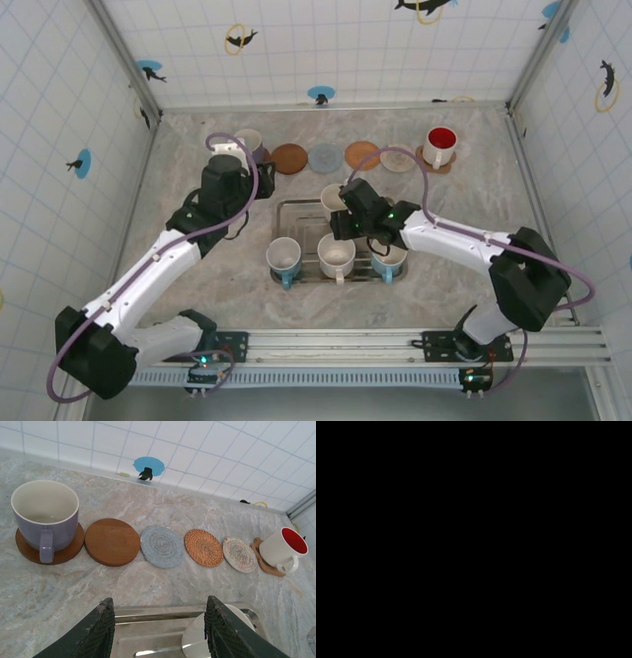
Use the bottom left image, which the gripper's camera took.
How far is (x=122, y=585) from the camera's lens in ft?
1.148

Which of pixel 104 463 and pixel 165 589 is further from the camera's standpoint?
pixel 104 463

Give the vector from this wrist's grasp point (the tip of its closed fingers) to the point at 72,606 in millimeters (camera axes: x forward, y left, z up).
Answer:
(206, 135, -70)

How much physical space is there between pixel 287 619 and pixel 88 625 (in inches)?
20.66

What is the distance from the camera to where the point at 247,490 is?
2.209 feet

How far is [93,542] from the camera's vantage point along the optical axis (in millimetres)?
365

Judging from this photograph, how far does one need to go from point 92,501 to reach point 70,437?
6.56 inches

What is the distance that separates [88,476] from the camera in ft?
1.565

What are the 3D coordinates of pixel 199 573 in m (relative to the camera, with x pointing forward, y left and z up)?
(0.427, -0.092, -0.074)

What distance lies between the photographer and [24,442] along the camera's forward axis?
44.8cm

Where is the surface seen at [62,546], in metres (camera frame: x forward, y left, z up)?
(0.321, 0.158, -0.010)

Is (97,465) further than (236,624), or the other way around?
(97,465)

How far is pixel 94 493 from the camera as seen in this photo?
1.476ft

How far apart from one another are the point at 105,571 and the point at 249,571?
1.147ft

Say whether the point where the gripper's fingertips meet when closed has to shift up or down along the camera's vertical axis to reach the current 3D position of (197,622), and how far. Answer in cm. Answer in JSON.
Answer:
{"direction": "down", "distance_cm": 8.8}

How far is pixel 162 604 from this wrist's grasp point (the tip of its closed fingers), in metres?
0.276

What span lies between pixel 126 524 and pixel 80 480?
0.164m

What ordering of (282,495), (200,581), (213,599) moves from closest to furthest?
(213,599), (200,581), (282,495)

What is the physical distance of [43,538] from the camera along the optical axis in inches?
10.16

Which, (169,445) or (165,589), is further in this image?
(169,445)

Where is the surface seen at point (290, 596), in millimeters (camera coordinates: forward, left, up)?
(494, -344, -143)

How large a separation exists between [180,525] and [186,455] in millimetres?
199

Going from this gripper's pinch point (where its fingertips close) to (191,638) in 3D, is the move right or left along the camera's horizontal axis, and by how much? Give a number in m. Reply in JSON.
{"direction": "right", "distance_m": 0.053}

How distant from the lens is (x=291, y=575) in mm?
543

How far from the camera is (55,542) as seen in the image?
0.293m

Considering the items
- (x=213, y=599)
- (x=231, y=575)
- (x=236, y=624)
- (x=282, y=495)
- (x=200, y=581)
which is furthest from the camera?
(x=282, y=495)
